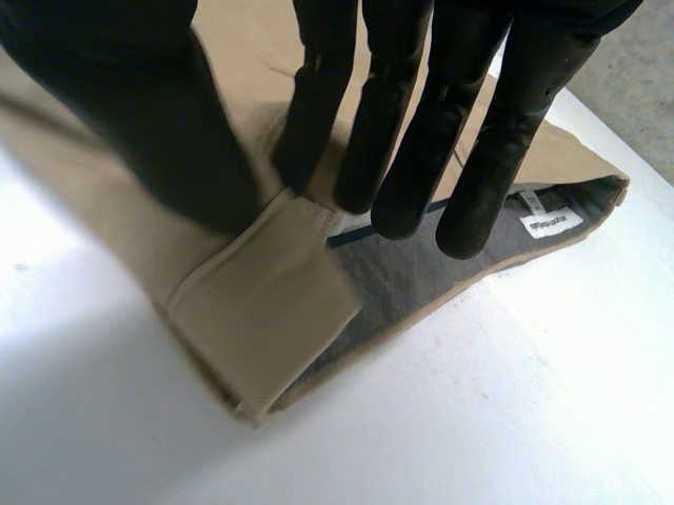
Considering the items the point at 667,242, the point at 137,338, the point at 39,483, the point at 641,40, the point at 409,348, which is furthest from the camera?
the point at 641,40

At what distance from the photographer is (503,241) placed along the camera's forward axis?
247mm

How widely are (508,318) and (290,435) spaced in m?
0.131

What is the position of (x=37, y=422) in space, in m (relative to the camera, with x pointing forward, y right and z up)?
(0.098, -0.070, -0.041)

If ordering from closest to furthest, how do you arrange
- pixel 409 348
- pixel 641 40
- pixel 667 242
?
pixel 409 348 < pixel 667 242 < pixel 641 40

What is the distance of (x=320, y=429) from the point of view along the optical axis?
0.128 m

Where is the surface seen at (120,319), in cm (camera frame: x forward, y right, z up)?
(12.1, -6.2, -2.1)

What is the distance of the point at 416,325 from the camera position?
17.3 cm

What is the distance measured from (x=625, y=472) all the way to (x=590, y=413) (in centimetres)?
2.5

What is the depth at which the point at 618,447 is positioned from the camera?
0.188 metres

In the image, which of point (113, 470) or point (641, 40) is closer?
point (113, 470)

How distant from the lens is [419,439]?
14.2cm

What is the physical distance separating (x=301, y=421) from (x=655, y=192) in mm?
572

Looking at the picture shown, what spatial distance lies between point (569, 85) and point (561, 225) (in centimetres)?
45.9

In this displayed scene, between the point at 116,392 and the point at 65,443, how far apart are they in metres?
0.015

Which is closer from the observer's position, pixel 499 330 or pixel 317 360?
pixel 317 360

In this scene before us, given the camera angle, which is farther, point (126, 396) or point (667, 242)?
point (667, 242)

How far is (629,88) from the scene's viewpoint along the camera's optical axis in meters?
0.583

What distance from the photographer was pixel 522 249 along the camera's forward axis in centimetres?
25.0

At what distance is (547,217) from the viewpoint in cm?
29.0

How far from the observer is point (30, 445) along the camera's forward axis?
9.5cm

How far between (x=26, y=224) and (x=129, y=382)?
60 mm

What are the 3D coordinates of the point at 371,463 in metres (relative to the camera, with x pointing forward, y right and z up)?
(0.129, 0.012, -0.067)
